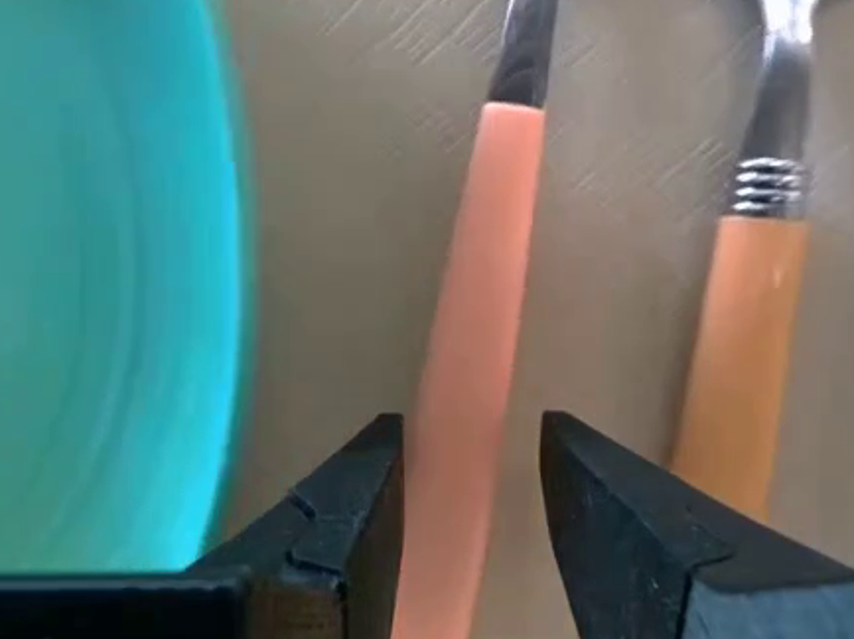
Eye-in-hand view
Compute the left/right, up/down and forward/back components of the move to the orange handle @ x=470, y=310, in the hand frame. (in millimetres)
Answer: 1 millimeter left, 19 millimeters up, 11 millimeters forward
